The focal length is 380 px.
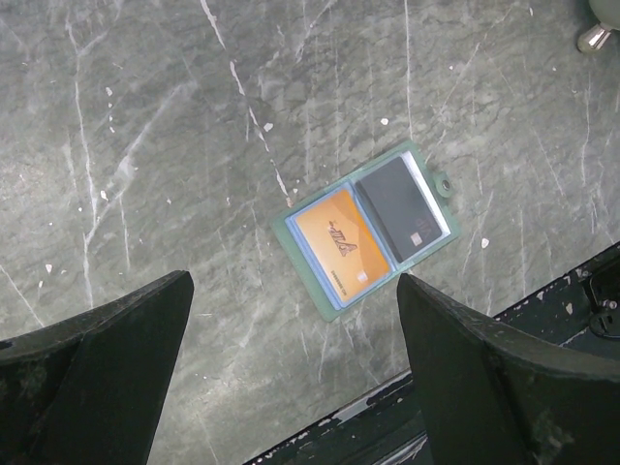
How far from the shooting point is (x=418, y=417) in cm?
35.6

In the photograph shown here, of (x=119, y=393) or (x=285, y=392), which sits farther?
(x=285, y=392)

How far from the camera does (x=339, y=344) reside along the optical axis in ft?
1.118

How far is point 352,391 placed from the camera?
0.342 m

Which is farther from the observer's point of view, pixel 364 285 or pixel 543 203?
pixel 543 203

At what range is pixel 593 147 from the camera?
42.9 cm

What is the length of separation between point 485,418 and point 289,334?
10.00 inches

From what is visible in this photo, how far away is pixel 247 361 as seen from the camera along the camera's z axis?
1.046ft

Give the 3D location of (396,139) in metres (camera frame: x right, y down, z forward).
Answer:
(0.084, -0.091, 0.364)

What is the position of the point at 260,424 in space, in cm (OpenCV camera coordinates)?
(-4.2, 16.1, 32.0)

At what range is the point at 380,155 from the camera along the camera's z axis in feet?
1.161

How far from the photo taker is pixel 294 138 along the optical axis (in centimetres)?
33.7

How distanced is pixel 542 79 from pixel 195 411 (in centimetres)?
48.3

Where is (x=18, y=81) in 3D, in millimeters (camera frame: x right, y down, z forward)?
(-219, -115, 283)

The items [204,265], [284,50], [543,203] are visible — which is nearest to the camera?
[204,265]

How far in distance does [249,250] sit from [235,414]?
0.137m

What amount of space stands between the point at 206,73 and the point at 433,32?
23.0 centimetres

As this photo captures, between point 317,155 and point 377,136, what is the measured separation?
63 millimetres

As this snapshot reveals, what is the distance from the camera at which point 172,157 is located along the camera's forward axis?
12.20 inches

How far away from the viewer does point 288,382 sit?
0.328m

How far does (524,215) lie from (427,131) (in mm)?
141

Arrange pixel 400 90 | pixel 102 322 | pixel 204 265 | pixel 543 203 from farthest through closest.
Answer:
1. pixel 543 203
2. pixel 400 90
3. pixel 204 265
4. pixel 102 322

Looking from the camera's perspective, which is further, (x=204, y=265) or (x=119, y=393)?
(x=204, y=265)
